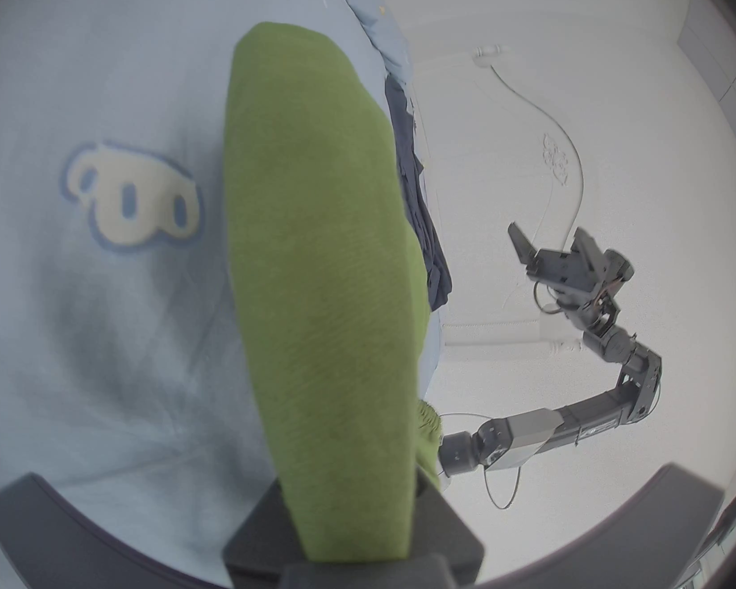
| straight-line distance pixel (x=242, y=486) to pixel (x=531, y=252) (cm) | 37.2 |
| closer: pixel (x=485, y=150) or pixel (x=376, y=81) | pixel (x=376, y=81) |
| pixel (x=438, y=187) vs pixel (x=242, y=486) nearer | pixel (x=242, y=486) |
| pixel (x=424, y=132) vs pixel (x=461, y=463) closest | pixel (x=461, y=463) |
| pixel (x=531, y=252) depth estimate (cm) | 27.7 |
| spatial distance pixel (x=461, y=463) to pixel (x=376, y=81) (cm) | 77.9 |
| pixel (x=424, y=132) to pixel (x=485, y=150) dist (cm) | 27.6 |
